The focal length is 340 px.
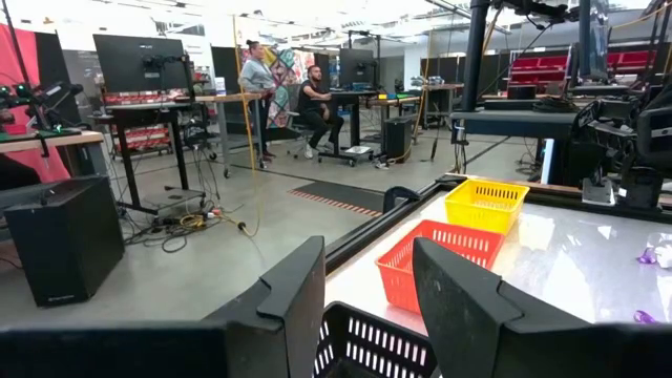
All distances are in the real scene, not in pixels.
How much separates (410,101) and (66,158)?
4.204 m

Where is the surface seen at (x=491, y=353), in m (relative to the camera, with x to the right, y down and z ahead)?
(0.028, 0.029, 0.062)

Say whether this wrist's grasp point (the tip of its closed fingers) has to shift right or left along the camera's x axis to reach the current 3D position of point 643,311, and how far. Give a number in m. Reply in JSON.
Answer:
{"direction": "right", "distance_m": 0.315}

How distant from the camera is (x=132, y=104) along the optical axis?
276.0 cm

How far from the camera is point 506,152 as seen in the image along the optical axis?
14.137 feet

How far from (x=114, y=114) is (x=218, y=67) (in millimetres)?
1570

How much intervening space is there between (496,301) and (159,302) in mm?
2126

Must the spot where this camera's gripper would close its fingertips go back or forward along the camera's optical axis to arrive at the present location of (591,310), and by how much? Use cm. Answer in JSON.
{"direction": "forward", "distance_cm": 26.1}

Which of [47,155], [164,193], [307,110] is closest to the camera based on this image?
[47,155]

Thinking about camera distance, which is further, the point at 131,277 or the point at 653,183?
the point at 131,277

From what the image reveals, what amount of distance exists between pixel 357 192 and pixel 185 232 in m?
1.675

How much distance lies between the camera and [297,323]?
0.219 feet

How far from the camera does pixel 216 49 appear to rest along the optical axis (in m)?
3.942

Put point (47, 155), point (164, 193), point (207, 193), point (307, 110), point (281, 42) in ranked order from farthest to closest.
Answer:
point (281, 42)
point (307, 110)
point (207, 193)
point (164, 193)
point (47, 155)

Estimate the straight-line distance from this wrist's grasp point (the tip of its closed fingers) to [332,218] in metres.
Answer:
2.803

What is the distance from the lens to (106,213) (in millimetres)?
2170

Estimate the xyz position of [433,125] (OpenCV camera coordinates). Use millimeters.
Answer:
(1700, -1213, 6137)

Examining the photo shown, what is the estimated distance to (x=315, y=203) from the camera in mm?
3284

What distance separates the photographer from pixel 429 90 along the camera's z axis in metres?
5.587

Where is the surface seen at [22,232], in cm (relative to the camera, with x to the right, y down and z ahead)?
(-158.2, 19.9, 168.4)

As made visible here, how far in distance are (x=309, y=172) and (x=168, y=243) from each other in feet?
6.875

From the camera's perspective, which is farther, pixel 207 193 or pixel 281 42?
pixel 281 42

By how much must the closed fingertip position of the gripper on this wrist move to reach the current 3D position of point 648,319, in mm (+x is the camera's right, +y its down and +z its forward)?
(309, 112, 238)

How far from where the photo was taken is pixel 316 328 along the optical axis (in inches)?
3.47

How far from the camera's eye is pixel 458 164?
4.240ft

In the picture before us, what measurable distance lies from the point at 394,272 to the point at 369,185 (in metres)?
3.408

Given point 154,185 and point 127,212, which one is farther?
point 154,185
